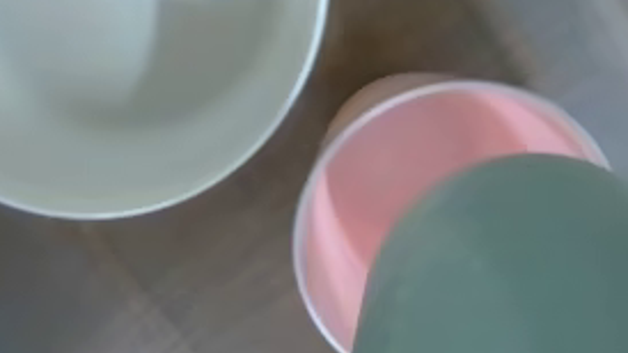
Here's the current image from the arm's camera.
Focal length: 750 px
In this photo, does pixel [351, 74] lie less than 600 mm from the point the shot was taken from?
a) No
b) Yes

b) Yes

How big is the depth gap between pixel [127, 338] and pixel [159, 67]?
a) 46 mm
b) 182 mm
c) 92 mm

a) 46 mm

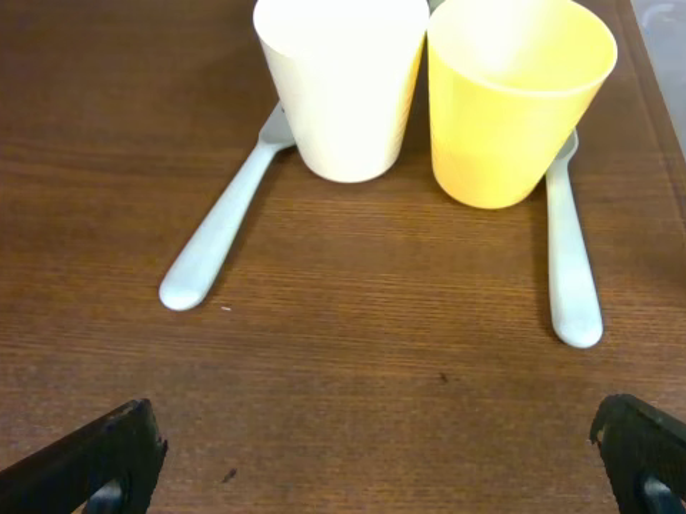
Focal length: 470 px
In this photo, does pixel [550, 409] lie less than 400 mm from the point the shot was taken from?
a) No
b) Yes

b) Yes

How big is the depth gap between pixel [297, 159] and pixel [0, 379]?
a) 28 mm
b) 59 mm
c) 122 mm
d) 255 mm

b) 59 mm

